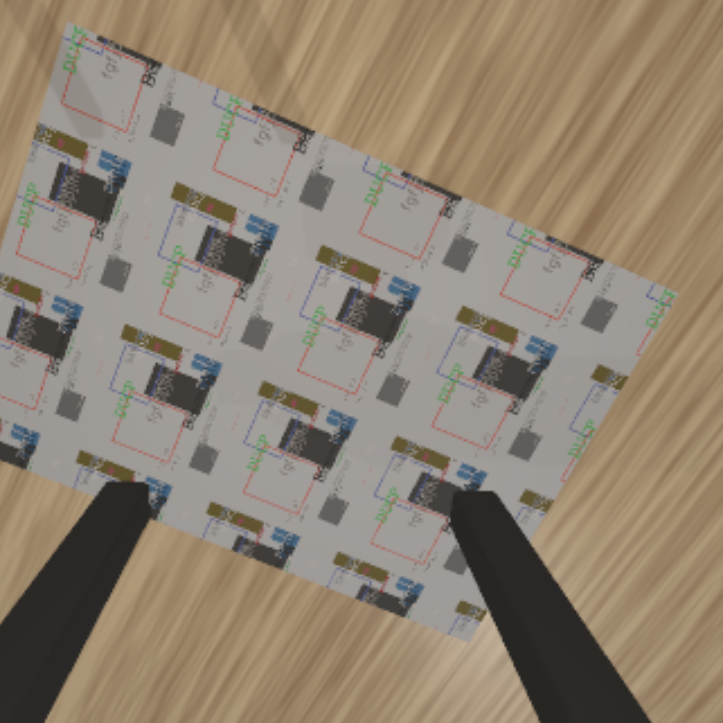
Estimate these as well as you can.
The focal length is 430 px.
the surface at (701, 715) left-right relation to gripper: right
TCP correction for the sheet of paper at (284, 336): left 9 mm, up 12 mm
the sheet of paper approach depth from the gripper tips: 104 mm
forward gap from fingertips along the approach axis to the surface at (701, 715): 97 mm
